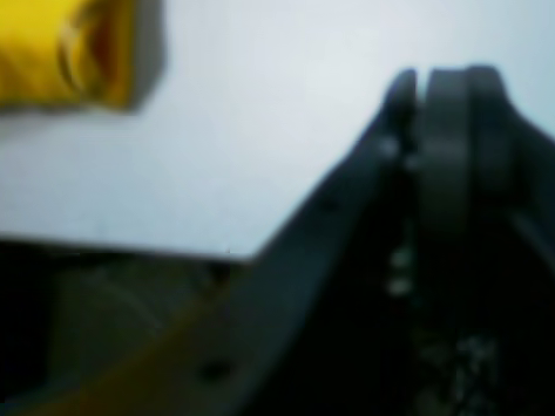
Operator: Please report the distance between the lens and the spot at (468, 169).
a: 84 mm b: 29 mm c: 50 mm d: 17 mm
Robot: a
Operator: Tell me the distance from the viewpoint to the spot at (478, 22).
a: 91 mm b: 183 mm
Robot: b
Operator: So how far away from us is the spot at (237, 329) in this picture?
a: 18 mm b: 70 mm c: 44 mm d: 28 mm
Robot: b
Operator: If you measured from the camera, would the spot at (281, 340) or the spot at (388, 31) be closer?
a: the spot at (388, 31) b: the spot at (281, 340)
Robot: b
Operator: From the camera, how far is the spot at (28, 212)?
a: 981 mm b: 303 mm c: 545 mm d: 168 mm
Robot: b
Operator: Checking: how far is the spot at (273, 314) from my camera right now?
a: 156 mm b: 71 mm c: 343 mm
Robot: b
